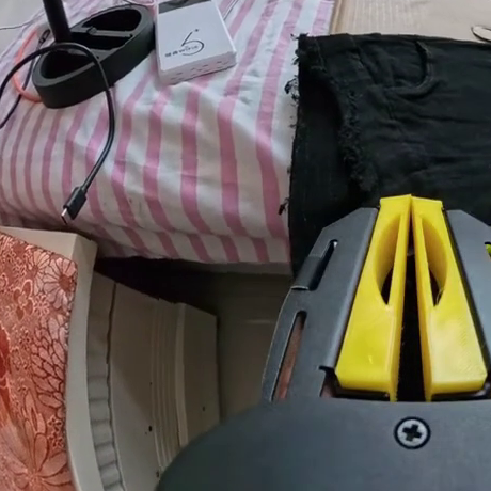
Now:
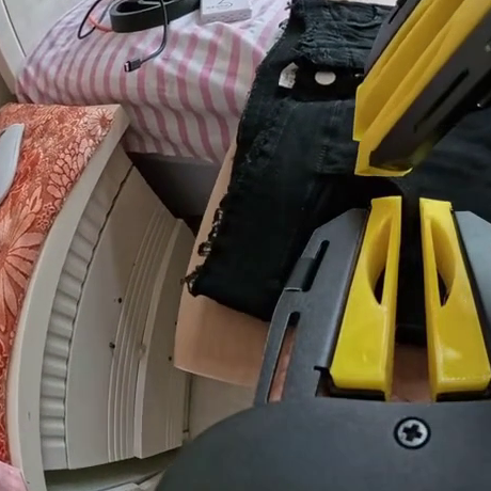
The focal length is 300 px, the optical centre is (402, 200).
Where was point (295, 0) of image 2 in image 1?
[303, 41]
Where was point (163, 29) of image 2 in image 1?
[107, 101]
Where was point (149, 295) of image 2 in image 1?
[173, 402]
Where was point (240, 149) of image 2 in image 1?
hidden
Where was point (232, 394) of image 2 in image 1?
hidden
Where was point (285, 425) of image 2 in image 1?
on the gripper
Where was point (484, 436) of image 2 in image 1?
on the gripper
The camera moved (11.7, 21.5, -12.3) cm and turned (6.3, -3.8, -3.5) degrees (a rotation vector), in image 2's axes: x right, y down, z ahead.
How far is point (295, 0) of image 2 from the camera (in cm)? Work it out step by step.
Match in image 1: (303, 41)
Lens distortion: too large to triangulate
Estimated depth ≈ 46.8 cm
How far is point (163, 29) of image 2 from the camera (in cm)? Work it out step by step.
Match in image 1: (107, 101)
Lens distortion: too large to triangulate
Estimated depth ≈ 42.0 cm
